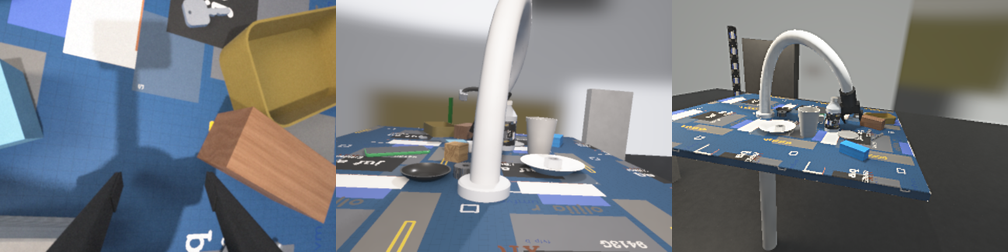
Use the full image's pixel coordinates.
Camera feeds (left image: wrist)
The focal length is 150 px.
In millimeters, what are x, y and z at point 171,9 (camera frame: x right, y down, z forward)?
(4, -120, 160)

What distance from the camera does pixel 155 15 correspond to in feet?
0.509

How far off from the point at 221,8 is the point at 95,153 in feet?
0.664

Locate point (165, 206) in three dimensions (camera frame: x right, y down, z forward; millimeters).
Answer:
(-2, 79, 149)

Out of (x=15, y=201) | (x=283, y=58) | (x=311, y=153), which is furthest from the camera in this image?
(x=283, y=58)

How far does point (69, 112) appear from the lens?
0.130 metres

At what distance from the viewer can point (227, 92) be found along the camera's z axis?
0.573ft

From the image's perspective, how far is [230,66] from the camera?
16.0 cm

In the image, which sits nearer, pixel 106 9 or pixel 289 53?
pixel 106 9

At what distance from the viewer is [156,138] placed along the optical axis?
150mm

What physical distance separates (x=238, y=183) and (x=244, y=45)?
14.1 centimetres

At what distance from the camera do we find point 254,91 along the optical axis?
143 mm

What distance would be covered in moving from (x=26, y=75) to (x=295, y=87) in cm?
28.9

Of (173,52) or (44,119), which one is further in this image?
(173,52)

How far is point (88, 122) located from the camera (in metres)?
0.134

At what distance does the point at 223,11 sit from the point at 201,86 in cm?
9.0

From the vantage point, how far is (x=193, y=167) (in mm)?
159
